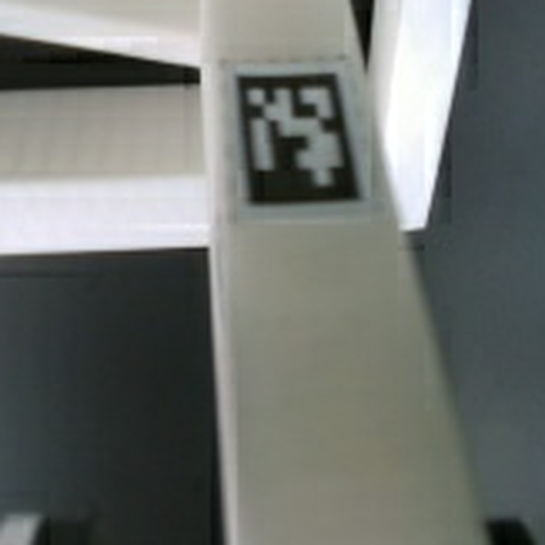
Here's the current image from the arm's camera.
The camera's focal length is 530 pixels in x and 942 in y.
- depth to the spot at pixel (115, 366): 27.6cm
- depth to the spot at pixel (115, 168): 18.6cm
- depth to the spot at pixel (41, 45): 19.4cm
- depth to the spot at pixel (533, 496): 35.2cm
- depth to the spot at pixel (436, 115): 18.2cm
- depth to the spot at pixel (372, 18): 19.2cm
